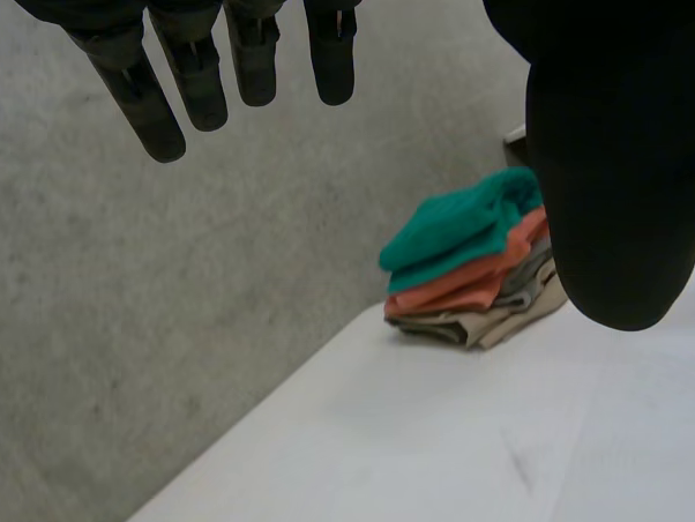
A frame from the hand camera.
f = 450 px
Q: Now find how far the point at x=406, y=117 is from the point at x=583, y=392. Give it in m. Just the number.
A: 0.988
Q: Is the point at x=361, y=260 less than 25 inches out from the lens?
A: Nope
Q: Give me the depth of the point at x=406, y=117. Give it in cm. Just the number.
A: 126.1
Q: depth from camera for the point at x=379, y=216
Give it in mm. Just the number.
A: 1101
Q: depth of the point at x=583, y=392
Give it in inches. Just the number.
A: 16.7
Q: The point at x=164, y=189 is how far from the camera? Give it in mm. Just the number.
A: 745
